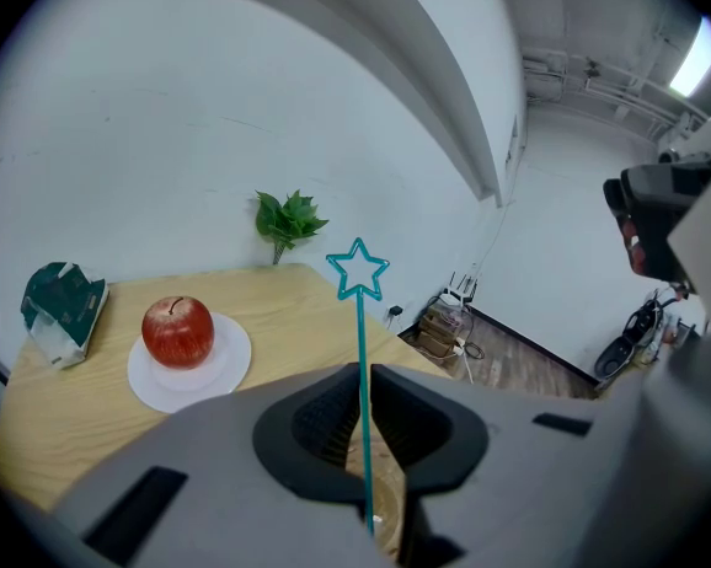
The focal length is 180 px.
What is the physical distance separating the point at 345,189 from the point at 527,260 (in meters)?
2.538

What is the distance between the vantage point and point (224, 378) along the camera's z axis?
17.9cm

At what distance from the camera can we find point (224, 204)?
1.067 feet

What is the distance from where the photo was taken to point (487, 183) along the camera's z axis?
1326 mm

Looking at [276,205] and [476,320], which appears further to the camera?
[476,320]

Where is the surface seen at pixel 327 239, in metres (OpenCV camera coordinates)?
(-0.086, -0.137, 0.556)

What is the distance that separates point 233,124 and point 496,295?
9.341 ft

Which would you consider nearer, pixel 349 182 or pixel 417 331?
pixel 349 182

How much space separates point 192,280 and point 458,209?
1.503 meters

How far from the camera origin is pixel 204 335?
0.571 feet

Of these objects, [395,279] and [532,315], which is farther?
[532,315]

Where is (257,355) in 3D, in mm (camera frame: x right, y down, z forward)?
(-132, 98, 230)

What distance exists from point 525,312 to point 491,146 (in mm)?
2171

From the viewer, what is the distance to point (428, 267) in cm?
125.3

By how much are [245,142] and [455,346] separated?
1.811 meters

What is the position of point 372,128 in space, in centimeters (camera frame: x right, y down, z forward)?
(4.5, -47.0, 45.4)

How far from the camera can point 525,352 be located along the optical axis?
176.6 centimetres

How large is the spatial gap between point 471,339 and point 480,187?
5.197 ft

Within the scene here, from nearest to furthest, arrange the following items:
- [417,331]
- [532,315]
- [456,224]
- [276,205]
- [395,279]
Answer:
[276,205], [395,279], [456,224], [417,331], [532,315]

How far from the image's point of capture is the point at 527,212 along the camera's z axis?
170.7 centimetres

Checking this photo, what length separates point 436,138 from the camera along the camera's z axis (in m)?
0.665

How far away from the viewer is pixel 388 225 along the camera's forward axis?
728mm

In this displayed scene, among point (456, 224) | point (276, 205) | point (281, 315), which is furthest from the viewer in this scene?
point (456, 224)
